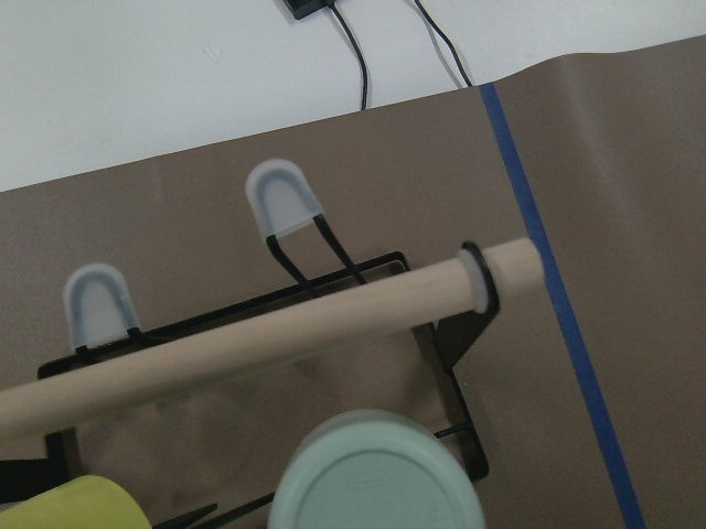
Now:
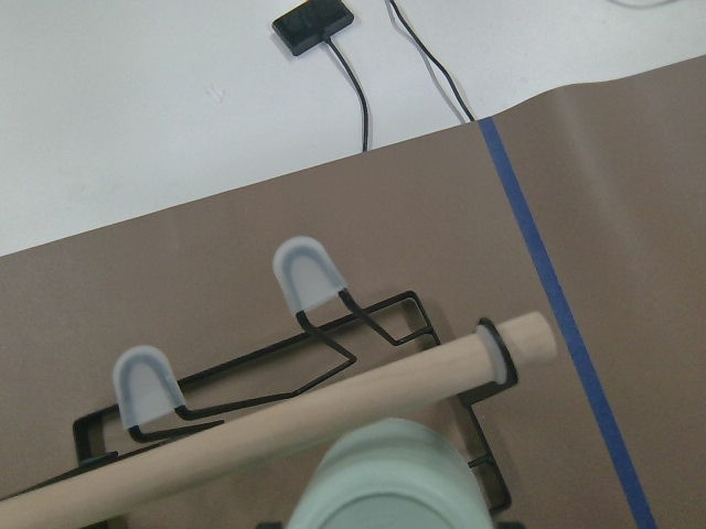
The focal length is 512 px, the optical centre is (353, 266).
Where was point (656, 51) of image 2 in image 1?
[666, 31]
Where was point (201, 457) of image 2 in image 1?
[149, 371]
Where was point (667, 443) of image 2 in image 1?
[653, 420]
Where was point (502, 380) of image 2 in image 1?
[482, 310]
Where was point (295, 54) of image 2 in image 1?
[296, 18]
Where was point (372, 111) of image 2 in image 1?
[371, 76]
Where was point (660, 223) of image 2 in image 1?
[659, 197]
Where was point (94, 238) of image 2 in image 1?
[74, 184]
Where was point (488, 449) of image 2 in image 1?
[467, 415]
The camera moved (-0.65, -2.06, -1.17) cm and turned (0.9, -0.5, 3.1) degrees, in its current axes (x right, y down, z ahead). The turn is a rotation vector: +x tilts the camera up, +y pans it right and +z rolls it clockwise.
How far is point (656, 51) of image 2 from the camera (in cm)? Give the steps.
In image 1: (666, 31)
Lens distortion: small
With the camera's turn undone = (666, 31) rotated by (-0.9, 0.5, -3.1) degrees = (657, 23)
Parallax in y = 23 - 51 = -28 px
Pixels from centre = 23 - 266 = -243 px
Depth = (focal length * move down - pixels from centre * move ahead) / parallax = (512 * (-2.06) - (-243) * (-1.17)) / (-28) = (-1054.72 - 284.31) / (-28) = -1339.03 / (-28) = 47.8 cm
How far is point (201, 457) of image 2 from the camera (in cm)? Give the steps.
In image 1: (149, 371)
Lens distortion: small
With the camera's turn undone = (149, 371) rotated by (-0.9, 0.5, -3.1) degrees = (160, 390)
Parallax in y = 390 - 457 = -67 px
Pixels from centre = 390 - 266 = 124 px
Depth = (focal length * move down - pixels from centre * move ahead) / parallax = (512 * (-2.06) - 124 * (-1.17)) / (-67) = (-1054.72 - (-145.08)) / (-67) = -909.64 / (-67) = 13.6 cm
